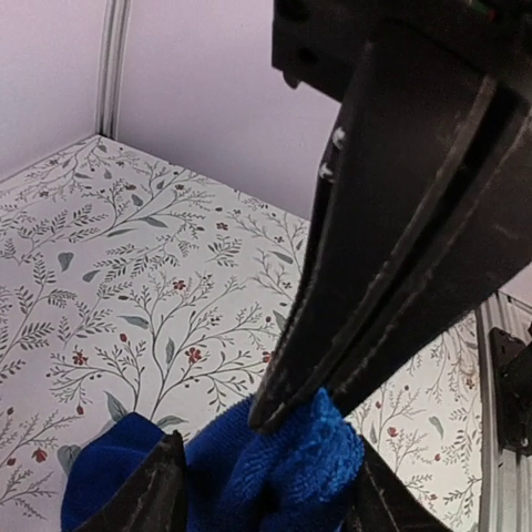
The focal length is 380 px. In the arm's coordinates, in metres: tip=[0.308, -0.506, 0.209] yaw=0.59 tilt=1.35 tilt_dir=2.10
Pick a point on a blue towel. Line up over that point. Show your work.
Blue towel: pixel (284, 481)
Where the gripper would land: (263, 451)
Offset right in the picture ~ -0.001 m
Offset up in the picture ~ -0.015 m
Picture right, in the arm's axes = (cos(yaw), sin(yaw)) = (cos(0.59), sin(0.59)) = (0.831, 0.556)
Picture up, in the arm's axes = (-sin(yaw), cos(yaw)) = (-0.556, 0.831)
Move = offset right * picture right + offset up * picture up = -0.001 * (0.831, 0.556) + (-0.015) * (-0.556, 0.831) = (0.008, -0.013) m
New position = tip + move = (0.308, -0.506) + (0.008, -0.013) = (0.316, -0.519) m
Length of the move = sqrt(0.008**2 + (-0.013)**2) = 0.015 m
Lined up before moving (within 0.02 m)? 0.015 < 0.02, so yes
